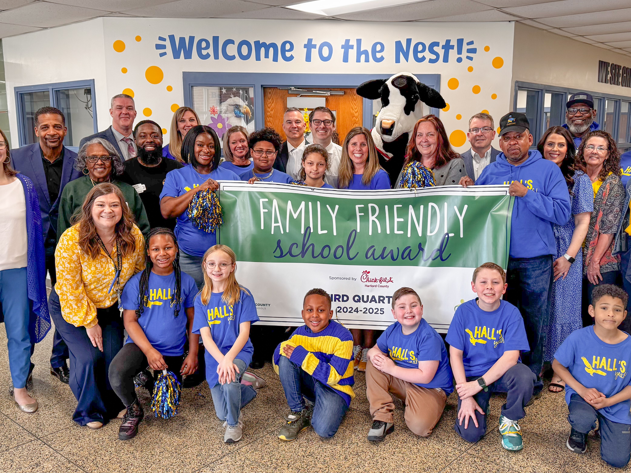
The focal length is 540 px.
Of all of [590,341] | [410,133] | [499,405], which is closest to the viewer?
[590,341]

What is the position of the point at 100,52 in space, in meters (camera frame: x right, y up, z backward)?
(-2.28, 1.96, -5.92)

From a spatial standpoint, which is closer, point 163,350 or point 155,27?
point 163,350

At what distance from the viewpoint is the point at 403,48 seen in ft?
19.1

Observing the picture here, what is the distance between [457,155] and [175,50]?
149 inches

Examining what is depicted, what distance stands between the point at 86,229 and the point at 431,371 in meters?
1.89

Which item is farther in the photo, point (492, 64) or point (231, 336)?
point (492, 64)

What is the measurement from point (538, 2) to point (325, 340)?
13.0ft

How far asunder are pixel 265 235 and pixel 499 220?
1365 mm

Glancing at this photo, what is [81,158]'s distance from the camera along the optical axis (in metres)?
3.19

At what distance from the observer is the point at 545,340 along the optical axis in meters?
3.17

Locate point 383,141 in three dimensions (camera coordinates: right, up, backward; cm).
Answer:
(55, 75, -429)

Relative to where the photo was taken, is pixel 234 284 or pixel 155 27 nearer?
pixel 234 284

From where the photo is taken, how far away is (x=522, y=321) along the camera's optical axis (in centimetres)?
273

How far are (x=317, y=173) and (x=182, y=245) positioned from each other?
937mm

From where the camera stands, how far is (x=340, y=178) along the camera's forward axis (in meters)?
3.43

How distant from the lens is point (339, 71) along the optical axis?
5909 mm

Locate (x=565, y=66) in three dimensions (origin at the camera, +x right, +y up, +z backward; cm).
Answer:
(319, 216, -675)

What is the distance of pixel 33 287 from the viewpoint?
121 inches

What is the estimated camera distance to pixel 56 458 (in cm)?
263

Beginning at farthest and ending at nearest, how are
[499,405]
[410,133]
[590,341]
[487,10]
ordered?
[487,10] > [410,133] > [499,405] > [590,341]

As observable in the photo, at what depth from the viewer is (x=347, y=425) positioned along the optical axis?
288 centimetres

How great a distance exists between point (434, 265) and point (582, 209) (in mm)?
920
